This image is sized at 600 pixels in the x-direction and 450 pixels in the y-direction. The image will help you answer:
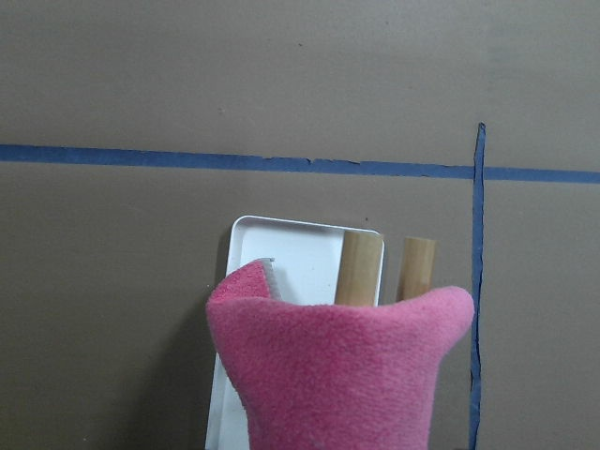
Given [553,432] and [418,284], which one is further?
[553,432]

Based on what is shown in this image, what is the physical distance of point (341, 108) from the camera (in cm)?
30.3

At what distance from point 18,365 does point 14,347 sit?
0.036ft

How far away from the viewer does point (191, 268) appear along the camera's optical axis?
279mm

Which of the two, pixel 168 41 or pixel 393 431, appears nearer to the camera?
pixel 393 431

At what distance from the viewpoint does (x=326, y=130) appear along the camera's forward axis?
30.1 cm

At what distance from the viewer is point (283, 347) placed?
14.1cm

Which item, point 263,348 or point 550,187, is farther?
point 550,187

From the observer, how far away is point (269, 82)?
11.41 inches

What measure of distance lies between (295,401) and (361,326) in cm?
3.1

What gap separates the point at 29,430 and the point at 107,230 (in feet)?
0.417

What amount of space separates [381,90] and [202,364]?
0.223 m

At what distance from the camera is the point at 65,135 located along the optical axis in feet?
0.849

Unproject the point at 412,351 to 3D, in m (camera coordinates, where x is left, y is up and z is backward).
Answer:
(-0.034, -0.037, -0.132)

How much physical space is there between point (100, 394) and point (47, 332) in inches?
1.95

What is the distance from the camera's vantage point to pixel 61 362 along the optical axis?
26.1 centimetres

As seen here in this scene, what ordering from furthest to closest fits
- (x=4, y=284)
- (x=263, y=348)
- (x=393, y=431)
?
1. (x=4, y=284)
2. (x=263, y=348)
3. (x=393, y=431)

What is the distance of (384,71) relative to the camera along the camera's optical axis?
311 mm

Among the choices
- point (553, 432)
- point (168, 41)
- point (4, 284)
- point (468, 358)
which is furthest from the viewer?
point (553, 432)

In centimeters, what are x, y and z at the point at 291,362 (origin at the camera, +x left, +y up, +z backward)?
(0.3, -4.2, -13.7)

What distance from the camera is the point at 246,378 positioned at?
0.148 metres

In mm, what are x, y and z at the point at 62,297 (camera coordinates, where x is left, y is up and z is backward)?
(143, -42, -261)

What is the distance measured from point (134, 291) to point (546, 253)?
1.026ft
